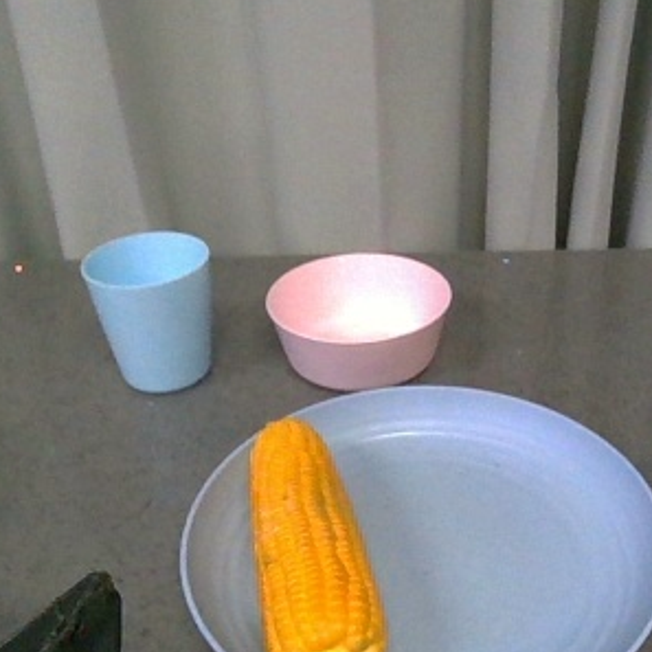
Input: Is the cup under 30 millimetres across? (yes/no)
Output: no
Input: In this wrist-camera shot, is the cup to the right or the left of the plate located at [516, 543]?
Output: left
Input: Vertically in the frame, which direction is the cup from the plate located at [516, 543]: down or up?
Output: up
